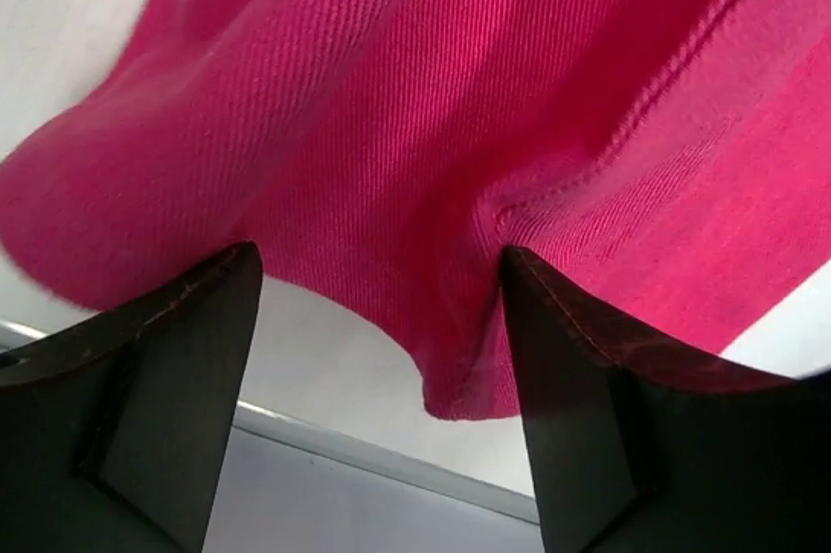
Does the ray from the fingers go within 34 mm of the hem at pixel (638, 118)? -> no
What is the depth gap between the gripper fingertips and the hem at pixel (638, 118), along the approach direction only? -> 15 mm
